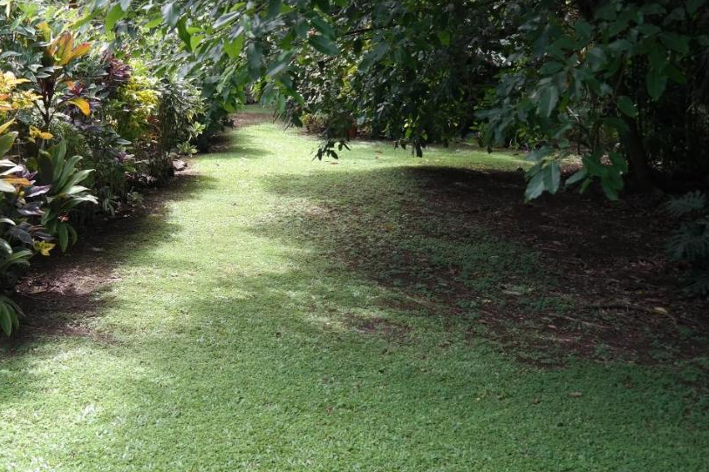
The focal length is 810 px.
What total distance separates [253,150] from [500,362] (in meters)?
7.99

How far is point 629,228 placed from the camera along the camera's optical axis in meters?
7.44

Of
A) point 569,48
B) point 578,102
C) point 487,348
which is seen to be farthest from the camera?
point 487,348

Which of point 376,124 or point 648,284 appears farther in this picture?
point 376,124

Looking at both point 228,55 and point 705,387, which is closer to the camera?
point 228,55

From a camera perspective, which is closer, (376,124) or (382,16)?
(382,16)

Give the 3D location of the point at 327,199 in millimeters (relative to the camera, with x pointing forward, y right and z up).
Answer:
(8316, -280, 374)

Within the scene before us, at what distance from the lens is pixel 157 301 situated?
16.8ft

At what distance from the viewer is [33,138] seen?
17.0 feet

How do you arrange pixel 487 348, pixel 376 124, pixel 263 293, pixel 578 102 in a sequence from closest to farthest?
pixel 578 102 → pixel 487 348 → pixel 263 293 → pixel 376 124

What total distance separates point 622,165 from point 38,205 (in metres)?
3.24

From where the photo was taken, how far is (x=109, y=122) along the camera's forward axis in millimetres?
6694

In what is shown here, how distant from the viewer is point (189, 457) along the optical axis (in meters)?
3.20

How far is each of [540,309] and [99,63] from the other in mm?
3844

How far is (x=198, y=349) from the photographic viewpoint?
4350 millimetres

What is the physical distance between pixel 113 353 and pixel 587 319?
2.87m

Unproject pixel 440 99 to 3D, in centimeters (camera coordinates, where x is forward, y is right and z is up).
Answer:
(656, 70, 111)

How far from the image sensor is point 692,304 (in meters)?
5.41

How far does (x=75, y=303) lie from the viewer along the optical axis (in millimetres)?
5013

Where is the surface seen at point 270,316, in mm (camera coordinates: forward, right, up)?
(4943, -510, -488)

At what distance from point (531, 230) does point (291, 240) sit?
215 cm

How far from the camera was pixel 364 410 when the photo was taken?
12.1ft

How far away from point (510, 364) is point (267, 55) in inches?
80.8
